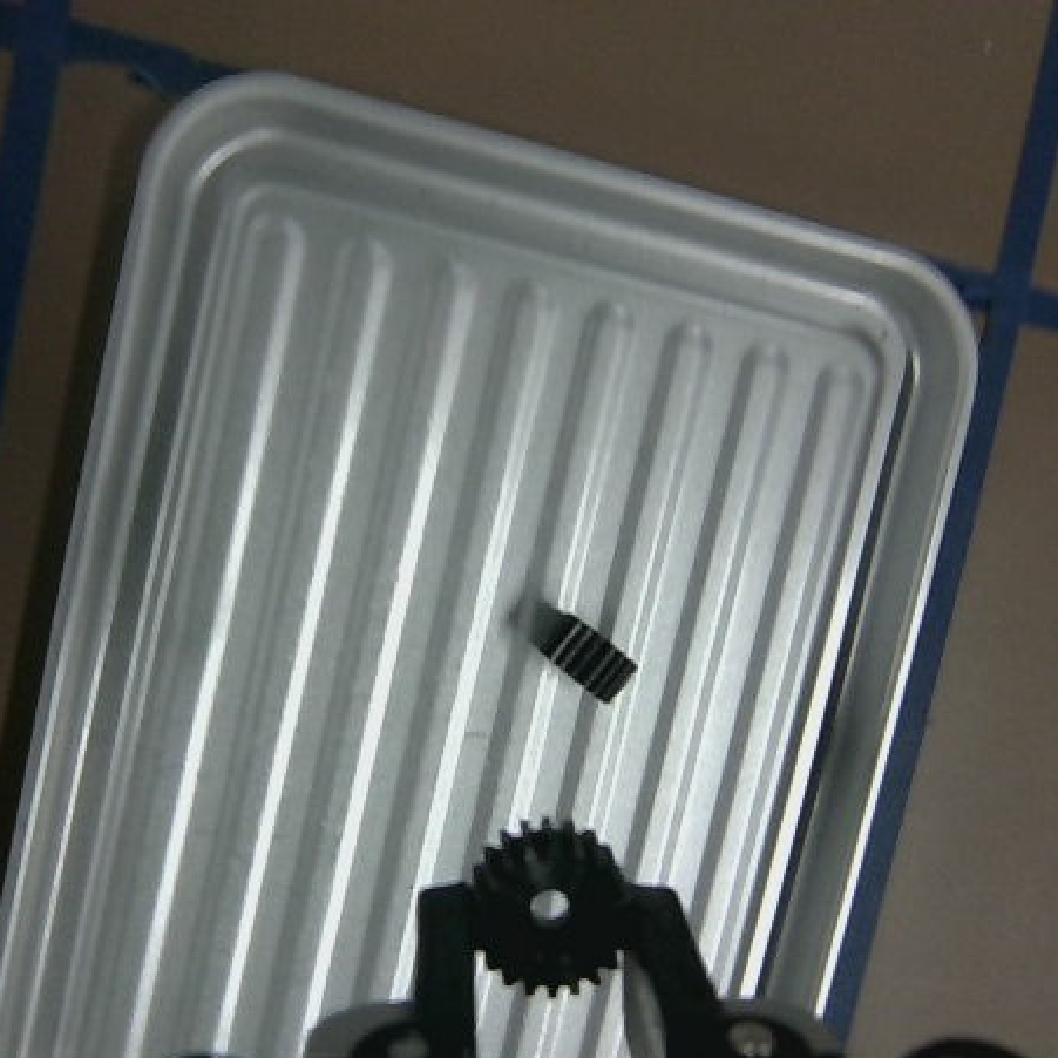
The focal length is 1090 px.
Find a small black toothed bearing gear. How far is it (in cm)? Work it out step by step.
Pixel: (547, 890)
Opposite edges: (541, 827), (560, 985)
Span in pixels = √((560 - 541)² + (985 - 827)²) = 159 px
Physical span ≈ 2.1 cm
Depth = focal length · physical span / span in pixels = 1090 · 2.1 / 159 = 14.4 cm
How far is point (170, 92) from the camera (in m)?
0.248
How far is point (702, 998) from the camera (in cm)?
12.5
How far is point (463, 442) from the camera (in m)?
0.264
